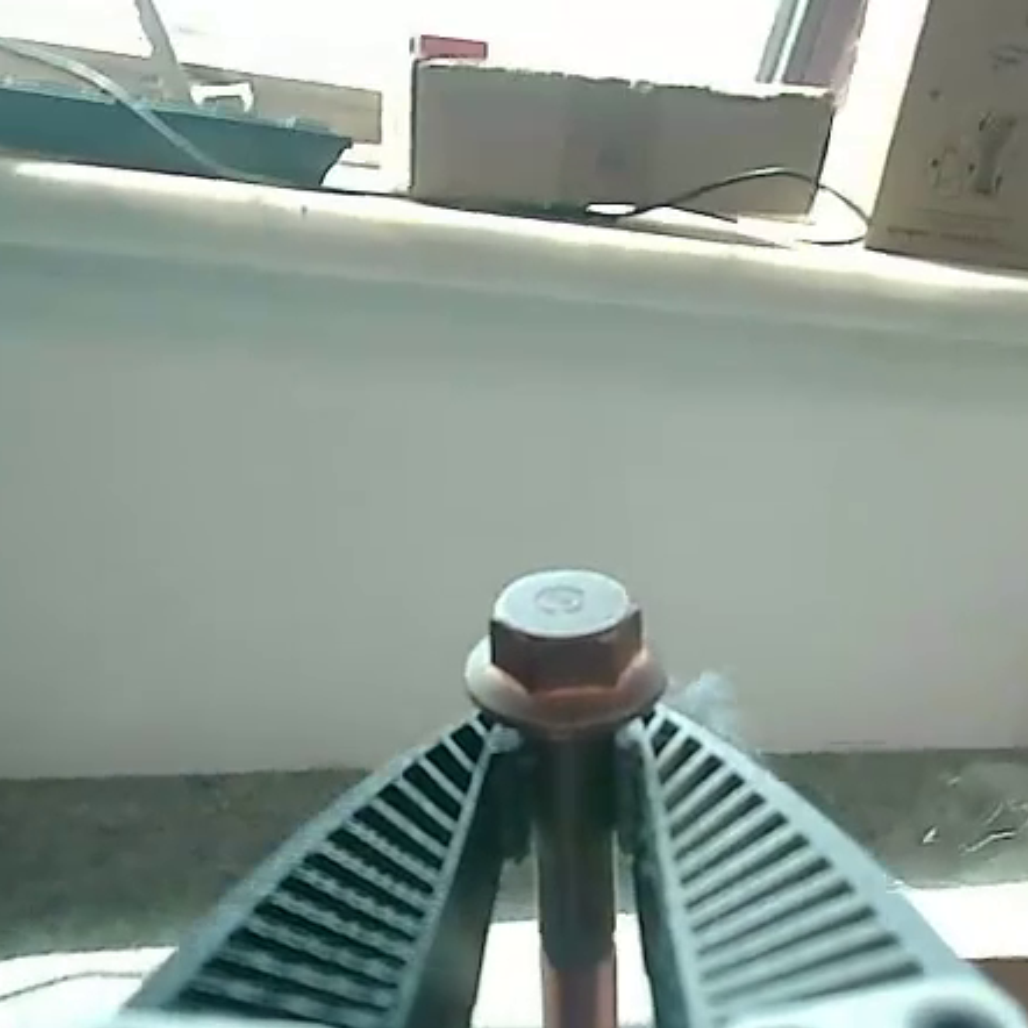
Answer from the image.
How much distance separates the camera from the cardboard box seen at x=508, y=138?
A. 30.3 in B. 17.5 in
B.
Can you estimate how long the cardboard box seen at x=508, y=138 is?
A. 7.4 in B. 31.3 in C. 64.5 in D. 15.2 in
A.
